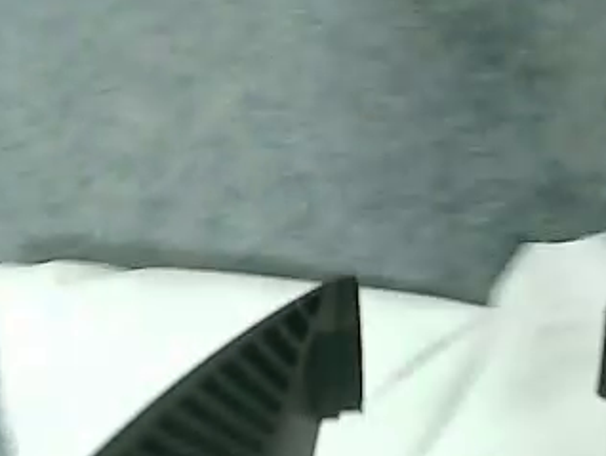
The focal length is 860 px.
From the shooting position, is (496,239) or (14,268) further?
(14,268)

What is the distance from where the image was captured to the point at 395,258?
332mm

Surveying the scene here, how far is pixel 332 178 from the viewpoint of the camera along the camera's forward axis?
345mm

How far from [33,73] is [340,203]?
0.15 metres

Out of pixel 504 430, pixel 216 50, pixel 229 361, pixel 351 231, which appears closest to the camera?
pixel 229 361

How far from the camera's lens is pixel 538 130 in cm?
32.5

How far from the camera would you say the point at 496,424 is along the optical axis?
31.1 centimetres

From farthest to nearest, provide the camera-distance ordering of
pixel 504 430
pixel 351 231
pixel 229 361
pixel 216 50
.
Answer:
1. pixel 216 50
2. pixel 351 231
3. pixel 504 430
4. pixel 229 361

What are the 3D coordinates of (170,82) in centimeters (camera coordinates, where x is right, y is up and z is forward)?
(-5.6, 6.2, 37.3)

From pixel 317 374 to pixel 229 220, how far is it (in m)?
0.24

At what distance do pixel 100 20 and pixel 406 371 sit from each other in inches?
8.02

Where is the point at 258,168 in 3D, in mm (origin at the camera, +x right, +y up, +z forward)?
(-18, 24, 354)

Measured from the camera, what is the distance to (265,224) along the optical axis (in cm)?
34.9

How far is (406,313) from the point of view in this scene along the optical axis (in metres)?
0.33

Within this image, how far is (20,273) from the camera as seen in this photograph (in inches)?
14.73

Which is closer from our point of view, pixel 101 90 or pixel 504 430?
pixel 504 430

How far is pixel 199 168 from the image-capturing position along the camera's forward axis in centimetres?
36.1

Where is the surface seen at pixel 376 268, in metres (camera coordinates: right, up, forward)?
(0.028, -0.016, 0.333)

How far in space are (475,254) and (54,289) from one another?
0.562 ft

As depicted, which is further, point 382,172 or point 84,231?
point 84,231

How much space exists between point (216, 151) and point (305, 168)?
0.129 feet

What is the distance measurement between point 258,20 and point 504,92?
11.1cm

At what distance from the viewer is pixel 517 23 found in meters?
0.34
